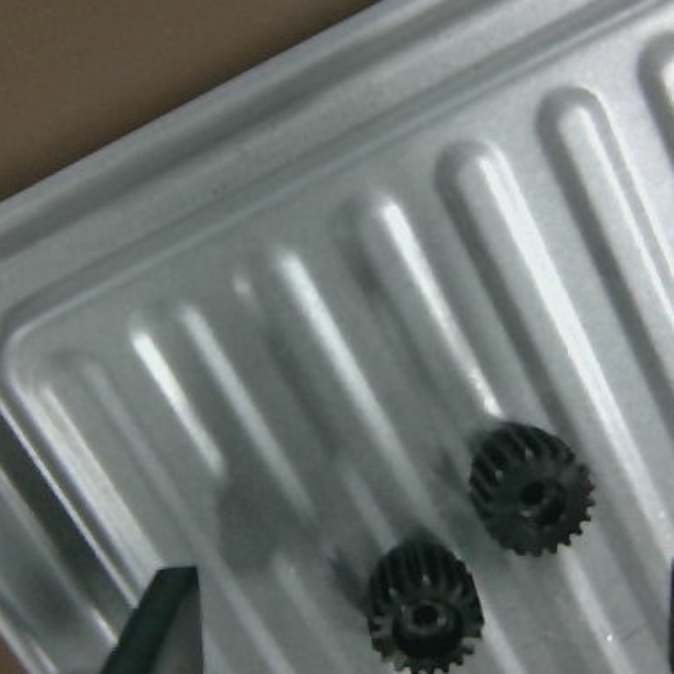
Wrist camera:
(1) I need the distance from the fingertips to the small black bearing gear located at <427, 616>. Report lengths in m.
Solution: 0.006 m
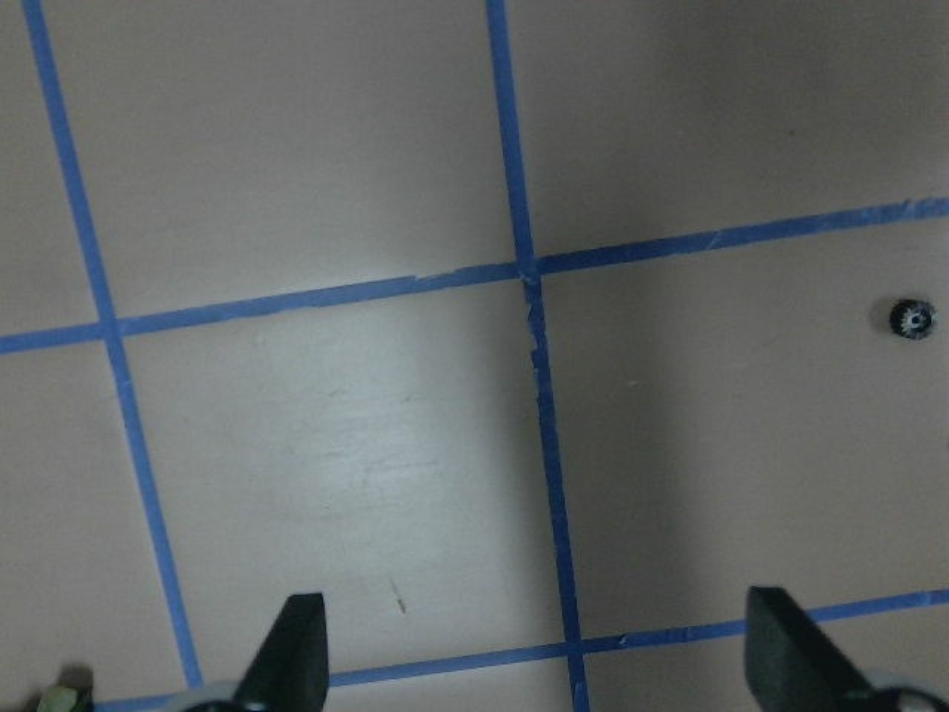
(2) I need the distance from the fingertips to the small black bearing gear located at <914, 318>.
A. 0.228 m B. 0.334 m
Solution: B. 0.334 m
